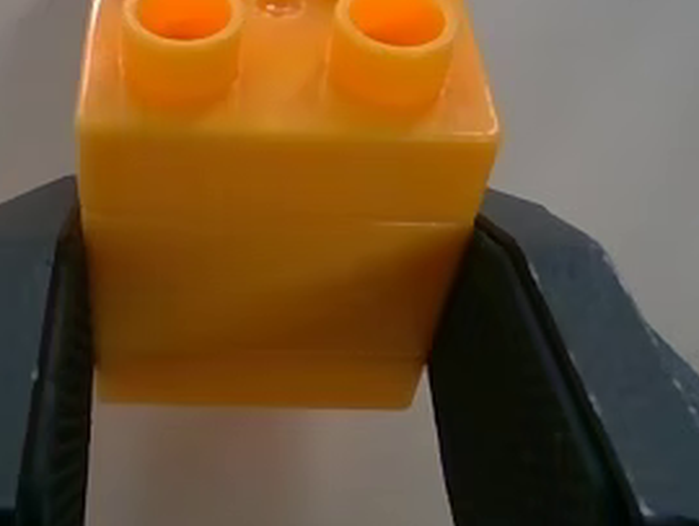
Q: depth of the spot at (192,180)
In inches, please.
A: 3.1 in
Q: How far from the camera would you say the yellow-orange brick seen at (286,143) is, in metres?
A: 0.077 m
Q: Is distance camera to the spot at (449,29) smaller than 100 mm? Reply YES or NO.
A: YES
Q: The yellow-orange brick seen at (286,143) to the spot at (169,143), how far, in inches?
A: 0.3 in
